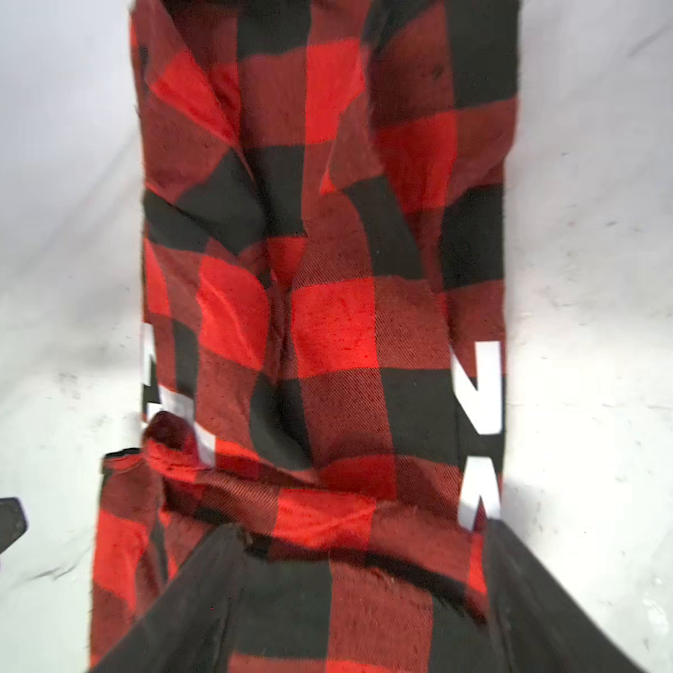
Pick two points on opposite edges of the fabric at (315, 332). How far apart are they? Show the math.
Physical span ≈ 17.2 cm
Edge pixels: (145, 324), (502, 341)
Apparent span = √((502 - 145)² + (341 - 324)²) = 357 px
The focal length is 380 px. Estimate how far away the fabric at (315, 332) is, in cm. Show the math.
Depth = focal length × physical span / apparent span = 380 × 17.2 / 357 = 18.3 cm
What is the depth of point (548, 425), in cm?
16.0
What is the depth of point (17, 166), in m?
0.261
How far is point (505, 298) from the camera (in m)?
0.164
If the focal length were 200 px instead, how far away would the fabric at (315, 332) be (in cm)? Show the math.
Depth = focal length × physical span / apparent span = 200 × 17.2 / 357 = 9.6 cm
